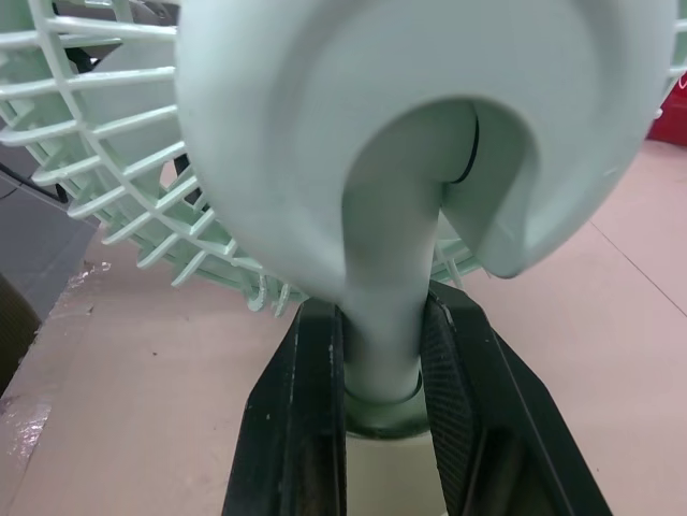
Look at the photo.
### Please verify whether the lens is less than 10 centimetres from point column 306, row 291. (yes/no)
Yes.

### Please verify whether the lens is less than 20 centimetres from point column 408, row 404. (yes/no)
Yes.

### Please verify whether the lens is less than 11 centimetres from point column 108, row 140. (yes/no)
Yes.

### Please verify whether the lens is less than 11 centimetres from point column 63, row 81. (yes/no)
Yes.

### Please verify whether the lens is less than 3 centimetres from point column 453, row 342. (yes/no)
No.

